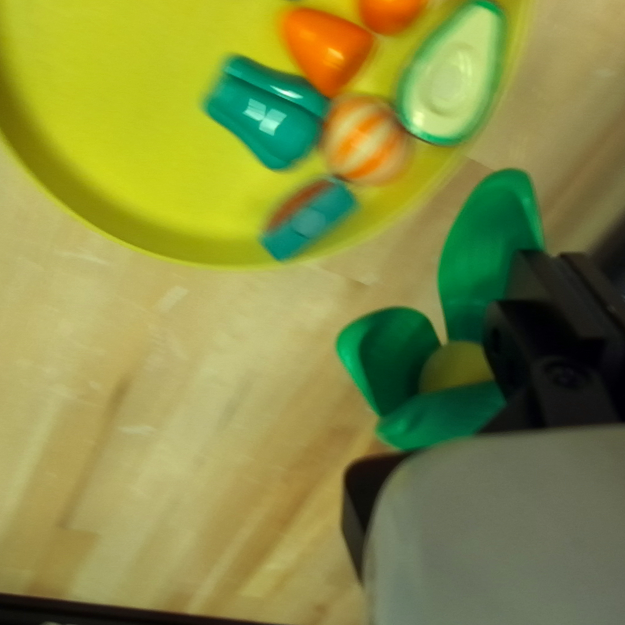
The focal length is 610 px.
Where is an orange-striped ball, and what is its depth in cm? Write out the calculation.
Location: (366, 139)
Edge pixels: (323, 132), (411, 147)
Size in pixels = √((411 - 323)² + (147 - 132)²) = 89 px
Actual size ≈ 4.4 cm
Depth = focal length · actual size / size in pixels = 610 · 4.4 / 89 = 30.2 cm
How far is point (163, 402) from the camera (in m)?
0.414
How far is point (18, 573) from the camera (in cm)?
49.0
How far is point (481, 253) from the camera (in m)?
0.166
